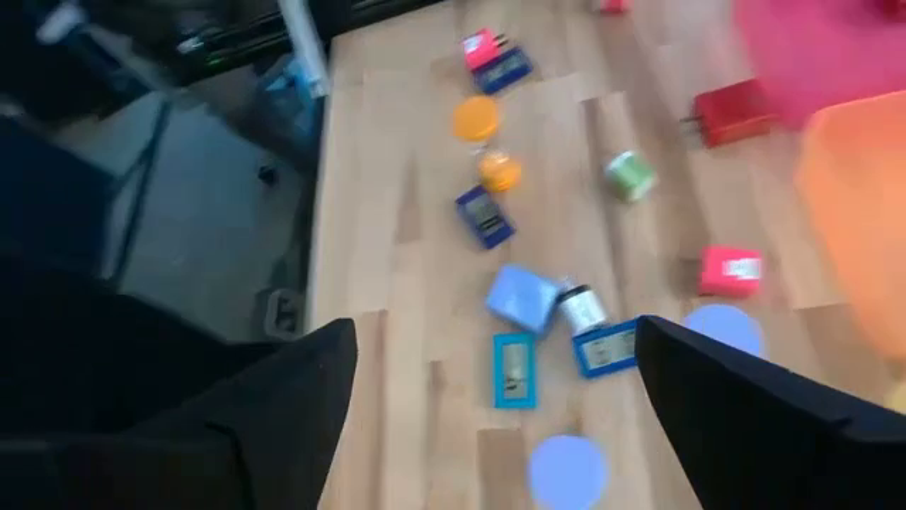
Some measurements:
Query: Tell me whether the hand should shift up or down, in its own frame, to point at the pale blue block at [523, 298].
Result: In the tool frame, the vertical direction toward the pale blue block at [523, 298] is down.
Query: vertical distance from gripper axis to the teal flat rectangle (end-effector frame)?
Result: That's 17.6 cm down, gripper frame.
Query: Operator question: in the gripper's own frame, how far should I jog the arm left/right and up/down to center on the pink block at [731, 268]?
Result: Aligning the claw with the pink block at [731, 268] in the tool frame takes 19.6 cm to the right and 7.7 cm down.
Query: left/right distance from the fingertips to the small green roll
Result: For the small green roll: 13.8 cm to the right.
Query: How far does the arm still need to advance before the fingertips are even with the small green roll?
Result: Roughly 31.3 cm ahead of the tips.
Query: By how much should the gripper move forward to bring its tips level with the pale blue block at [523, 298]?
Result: The pale blue block at [523, 298]: 26.4 cm.
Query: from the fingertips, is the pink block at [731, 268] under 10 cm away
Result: no
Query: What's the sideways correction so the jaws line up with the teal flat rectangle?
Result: Estimate: 3.5 cm to the right.
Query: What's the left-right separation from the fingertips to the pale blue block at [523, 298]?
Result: It comes to 4.3 cm to the right.
